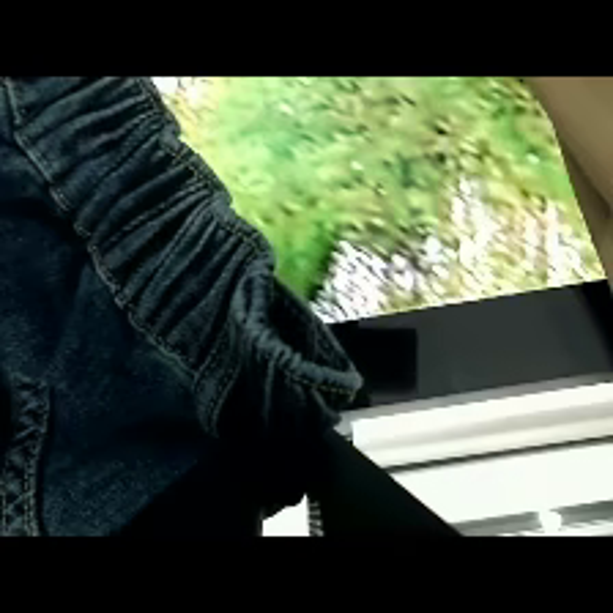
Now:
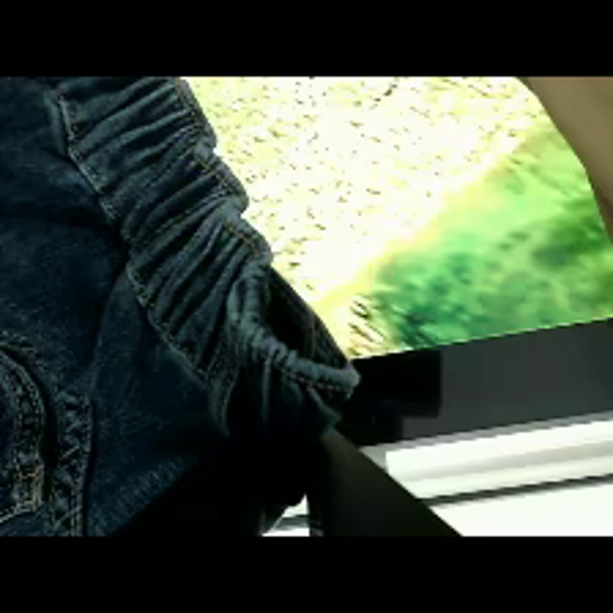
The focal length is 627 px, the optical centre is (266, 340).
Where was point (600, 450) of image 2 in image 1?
[560, 417]
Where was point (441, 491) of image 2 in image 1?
[407, 460]
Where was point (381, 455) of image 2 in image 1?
[348, 426]
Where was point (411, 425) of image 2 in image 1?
[378, 395]
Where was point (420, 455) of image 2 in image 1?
[386, 425]
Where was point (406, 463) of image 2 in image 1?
[372, 433]
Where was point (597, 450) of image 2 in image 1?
[558, 417]
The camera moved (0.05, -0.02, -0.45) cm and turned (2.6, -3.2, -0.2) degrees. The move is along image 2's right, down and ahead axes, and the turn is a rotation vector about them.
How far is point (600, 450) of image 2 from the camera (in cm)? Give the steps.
In image 1: (560, 417)
Lens distortion: small
Without the rotation = (560, 417) rotated by (-2.6, 3.2, 0.2) degrees = (606, 450)
Disparity in x = 606 - 600 = 6 px, too small to triangulate
Depth by eye ≈ 26.8 cm
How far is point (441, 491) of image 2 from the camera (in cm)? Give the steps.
In image 1: (407, 460)
Lens distortion: small
Without the rotation = (407, 460) rotated by (-2.6, 3.2, 0.2) degrees = (445, 492)
Disparity in x = 445 - 441 = 4 px, too small to triangulate
Depth by eye ≈ 27.8 cm
